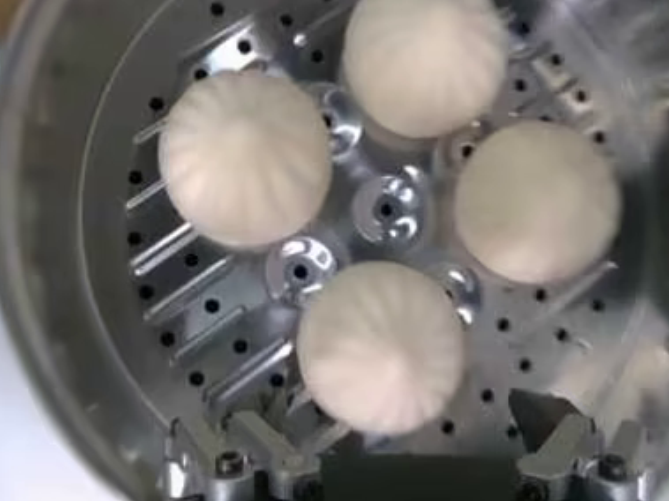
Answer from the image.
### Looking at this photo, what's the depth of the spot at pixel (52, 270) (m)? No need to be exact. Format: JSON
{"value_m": 0.23}

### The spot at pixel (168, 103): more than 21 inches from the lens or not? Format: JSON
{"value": false}

